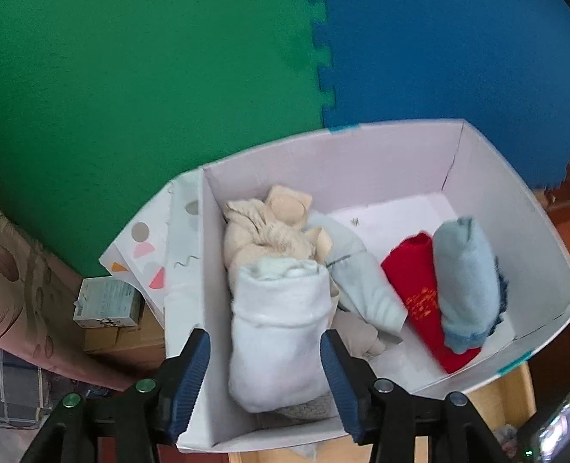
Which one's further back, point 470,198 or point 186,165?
Point 186,165 is further.
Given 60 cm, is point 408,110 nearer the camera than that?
Yes
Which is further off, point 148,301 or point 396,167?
That's point 148,301.
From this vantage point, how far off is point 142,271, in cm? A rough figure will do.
I'd estimate 37 cm.
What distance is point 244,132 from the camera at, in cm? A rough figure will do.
42 cm from the camera.
